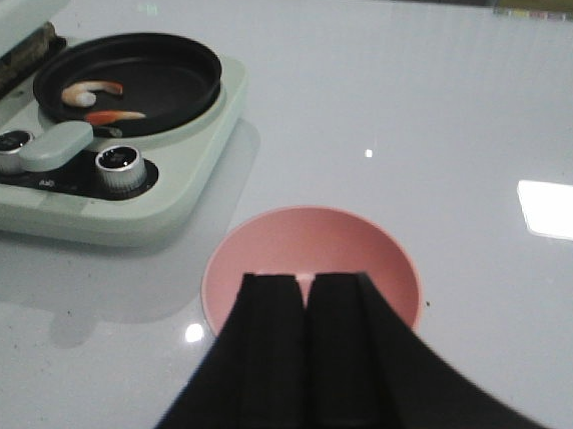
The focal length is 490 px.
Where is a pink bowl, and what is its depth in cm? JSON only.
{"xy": [303, 241], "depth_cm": 36.6}
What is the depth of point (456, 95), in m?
0.613
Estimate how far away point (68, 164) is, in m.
0.383
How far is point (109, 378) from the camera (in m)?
0.313
